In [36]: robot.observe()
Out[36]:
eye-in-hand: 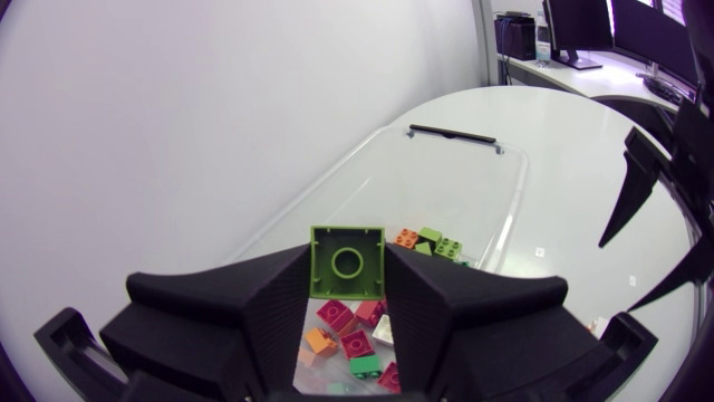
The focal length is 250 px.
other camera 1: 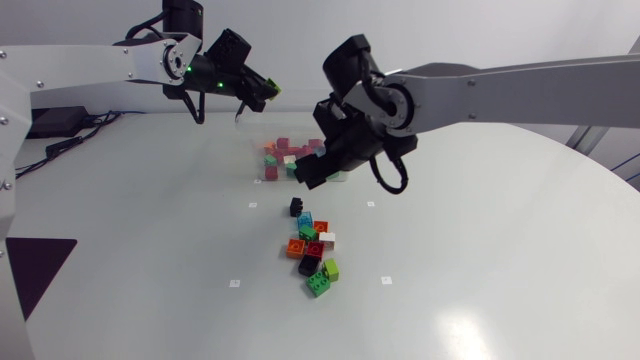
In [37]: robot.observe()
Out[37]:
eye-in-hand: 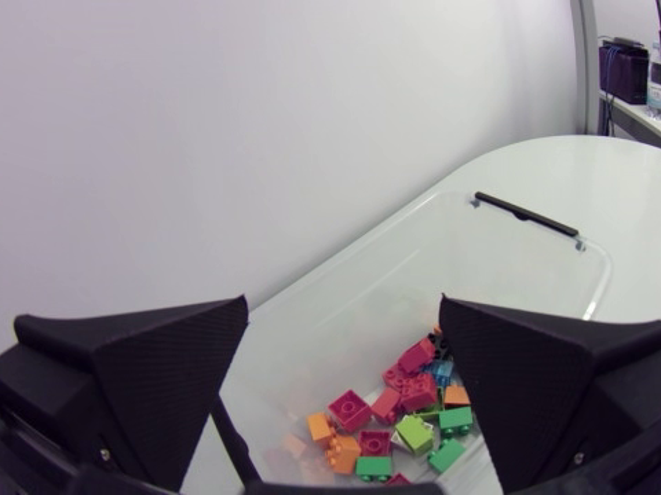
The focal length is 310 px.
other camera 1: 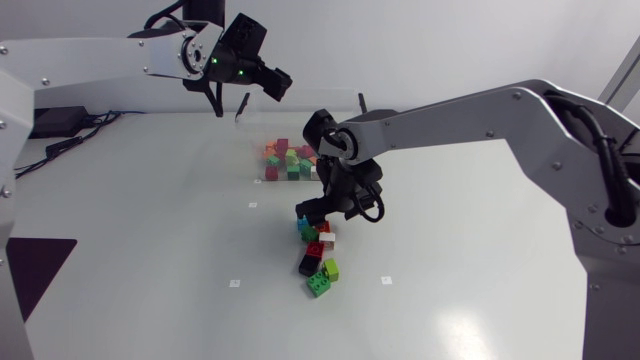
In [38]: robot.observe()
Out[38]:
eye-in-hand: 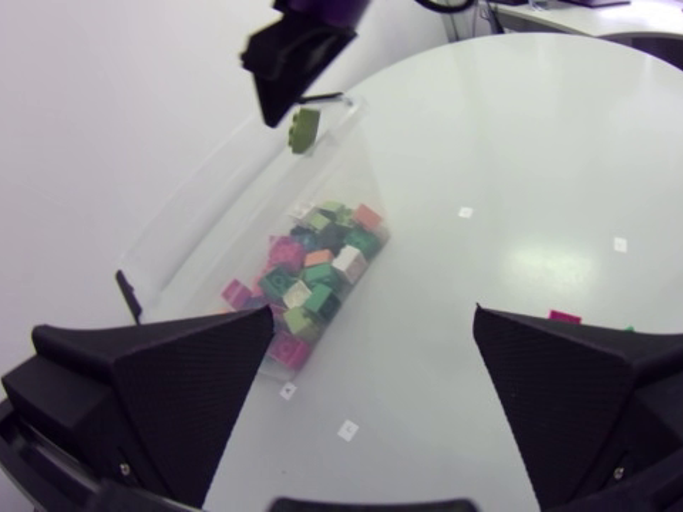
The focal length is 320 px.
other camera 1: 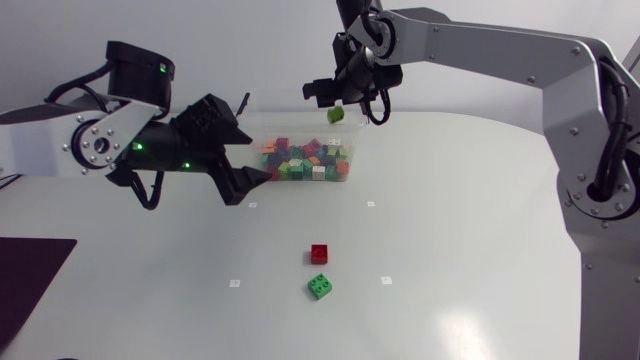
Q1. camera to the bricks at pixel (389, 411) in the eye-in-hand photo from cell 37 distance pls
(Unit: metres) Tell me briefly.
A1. 0.278 m.

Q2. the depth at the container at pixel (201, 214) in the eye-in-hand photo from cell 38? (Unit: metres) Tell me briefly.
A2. 0.362 m from the camera.

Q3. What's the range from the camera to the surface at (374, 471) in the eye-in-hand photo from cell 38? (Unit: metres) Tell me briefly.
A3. 0.241 m from the camera.

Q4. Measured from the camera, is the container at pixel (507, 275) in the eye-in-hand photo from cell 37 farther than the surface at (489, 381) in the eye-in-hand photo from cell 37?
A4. Yes

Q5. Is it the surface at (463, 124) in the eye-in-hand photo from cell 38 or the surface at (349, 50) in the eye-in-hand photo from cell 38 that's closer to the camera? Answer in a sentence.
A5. The surface at (463, 124) in the eye-in-hand photo from cell 38 is closer to the camera.

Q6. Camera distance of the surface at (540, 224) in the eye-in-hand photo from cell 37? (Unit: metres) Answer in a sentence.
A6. It's about 0.211 m away.

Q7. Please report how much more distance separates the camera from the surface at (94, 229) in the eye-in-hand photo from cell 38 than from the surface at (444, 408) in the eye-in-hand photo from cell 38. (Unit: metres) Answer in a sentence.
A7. The surface at (94, 229) in the eye-in-hand photo from cell 38 sits 0.194 m further back.

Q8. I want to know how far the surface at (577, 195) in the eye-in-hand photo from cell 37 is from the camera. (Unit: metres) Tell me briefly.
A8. 0.459 m or so.

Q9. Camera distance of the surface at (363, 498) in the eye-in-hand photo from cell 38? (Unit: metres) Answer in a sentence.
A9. The surface at (363, 498) in the eye-in-hand photo from cell 38 sits about 0.228 m away.

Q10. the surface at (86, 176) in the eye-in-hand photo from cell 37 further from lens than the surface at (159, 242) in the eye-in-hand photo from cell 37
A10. No

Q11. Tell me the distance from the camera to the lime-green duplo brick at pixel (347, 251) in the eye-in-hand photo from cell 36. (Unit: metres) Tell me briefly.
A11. Approximately 0.108 m.

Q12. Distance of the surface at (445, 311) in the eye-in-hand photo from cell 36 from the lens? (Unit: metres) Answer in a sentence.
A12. It's roughly 0.043 m from the lens.

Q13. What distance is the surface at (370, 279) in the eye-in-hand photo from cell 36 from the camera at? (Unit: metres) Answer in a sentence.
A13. The depth is 0.106 m.

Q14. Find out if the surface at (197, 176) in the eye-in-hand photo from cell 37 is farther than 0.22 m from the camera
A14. Yes

